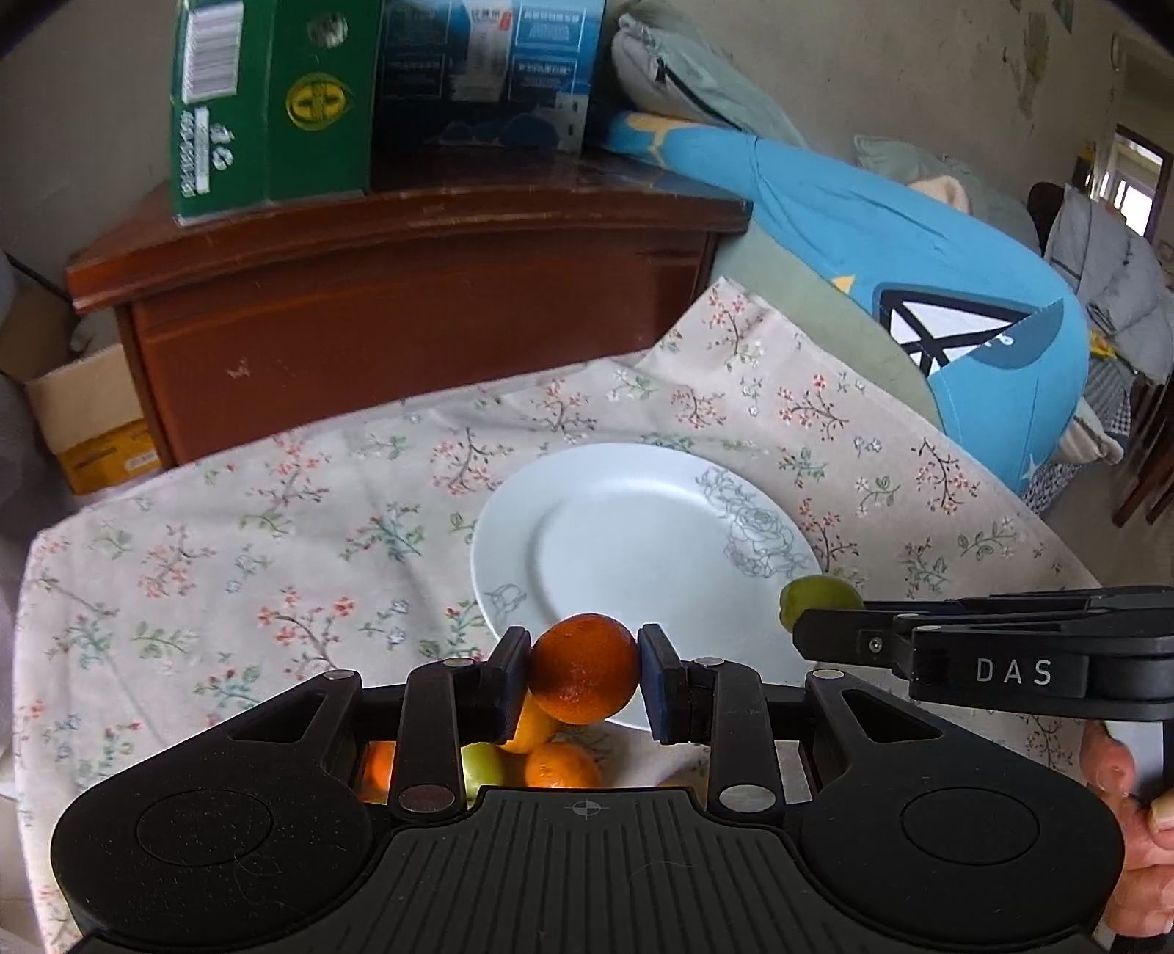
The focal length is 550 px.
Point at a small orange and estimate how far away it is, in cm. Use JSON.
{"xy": [585, 664], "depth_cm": 13.9}
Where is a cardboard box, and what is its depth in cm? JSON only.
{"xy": [307, 94], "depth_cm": 19.3}
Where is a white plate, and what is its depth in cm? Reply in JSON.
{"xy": [637, 534], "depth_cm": 33.0}
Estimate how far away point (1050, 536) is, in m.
0.28
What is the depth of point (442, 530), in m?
0.31
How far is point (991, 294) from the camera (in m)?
0.26
